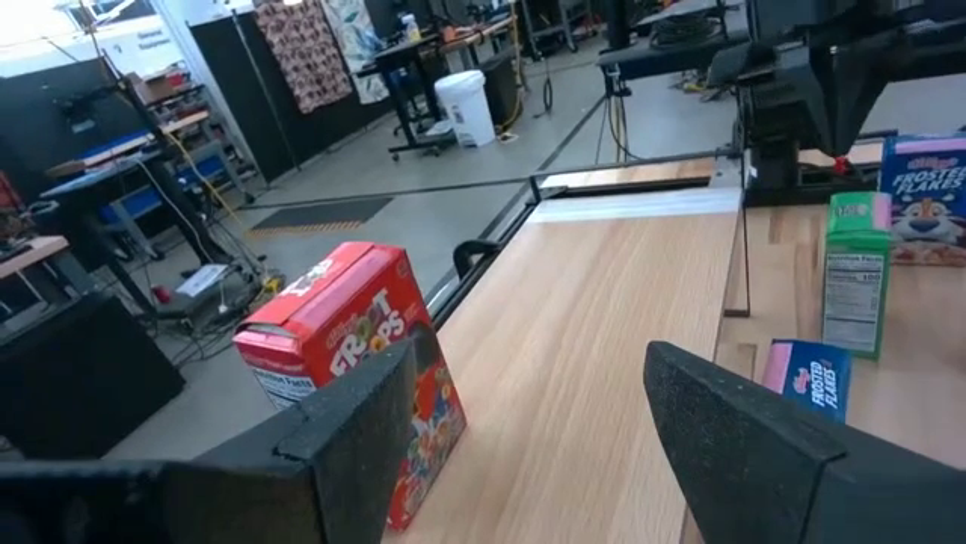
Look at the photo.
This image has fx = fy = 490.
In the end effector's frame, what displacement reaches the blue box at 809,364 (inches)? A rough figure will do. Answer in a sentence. The gripper-frame move from the fingertips to the blue box at 809,364 is 7 in right, 3 in down and 6 in forward.
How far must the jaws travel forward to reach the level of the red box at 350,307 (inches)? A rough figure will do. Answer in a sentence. Measured along the approach axis, the fingertips are short of the red box at 350,307 by 3 in.
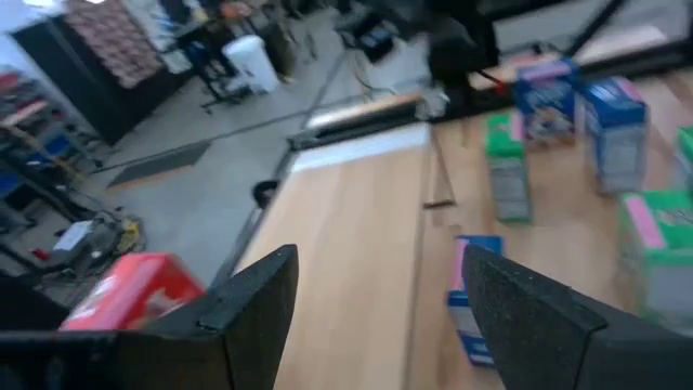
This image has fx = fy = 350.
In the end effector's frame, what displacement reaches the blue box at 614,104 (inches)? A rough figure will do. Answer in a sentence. The gripper-frame move from the fingertips to the blue box at 614,104 is 11 in right, 1 in up and 11 in forward.
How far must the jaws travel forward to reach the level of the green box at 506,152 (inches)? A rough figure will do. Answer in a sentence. Measured along the approach axis, the fingertips are short of the green box at 506,152 by 11 in.
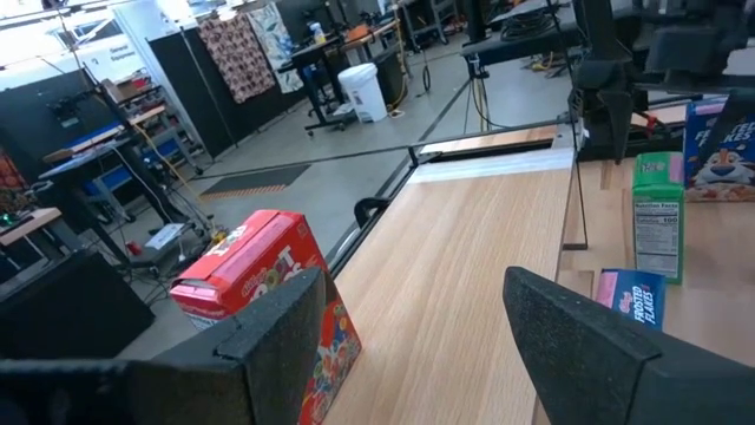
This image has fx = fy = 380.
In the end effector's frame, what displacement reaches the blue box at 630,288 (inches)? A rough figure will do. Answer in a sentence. The gripper-frame move from the fingertips to the blue box at 630,288 is 7 in right, 3 in down and 6 in forward.
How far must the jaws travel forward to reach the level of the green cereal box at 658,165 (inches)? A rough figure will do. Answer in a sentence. Measured along the approach axis, the fingertips are short of the green cereal box at 658,165 by 11 in.
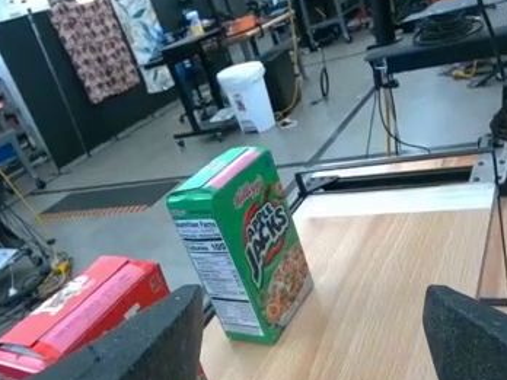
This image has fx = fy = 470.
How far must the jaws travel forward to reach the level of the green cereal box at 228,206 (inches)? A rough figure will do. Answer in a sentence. Measured along the approach axis, the fingertips are short of the green cereal box by 7 in.
